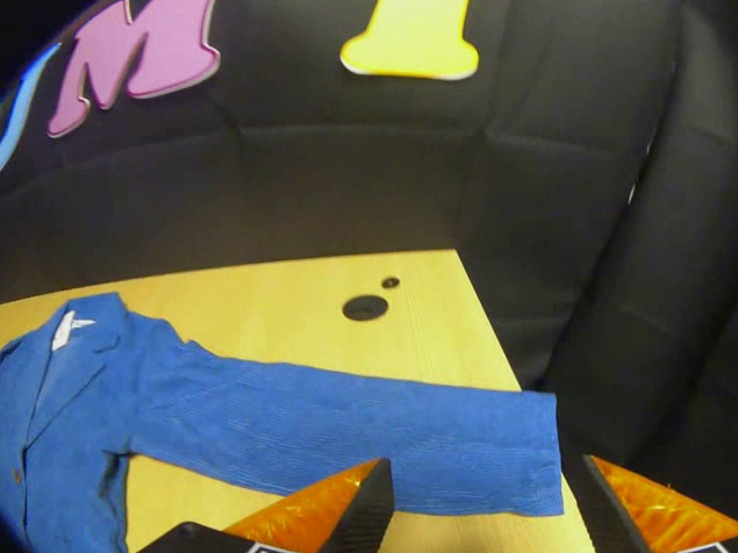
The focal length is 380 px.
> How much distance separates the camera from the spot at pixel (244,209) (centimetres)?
Somewhere near 49.7 centimetres.
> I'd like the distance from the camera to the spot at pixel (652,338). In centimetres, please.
44.7 centimetres, roughly.
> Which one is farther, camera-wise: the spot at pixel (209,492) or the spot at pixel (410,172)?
The spot at pixel (410,172), by depth.
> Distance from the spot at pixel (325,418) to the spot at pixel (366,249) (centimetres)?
It comes to 32.4 centimetres.
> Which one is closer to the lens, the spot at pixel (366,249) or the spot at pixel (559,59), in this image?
The spot at pixel (559,59) is the nearer one.
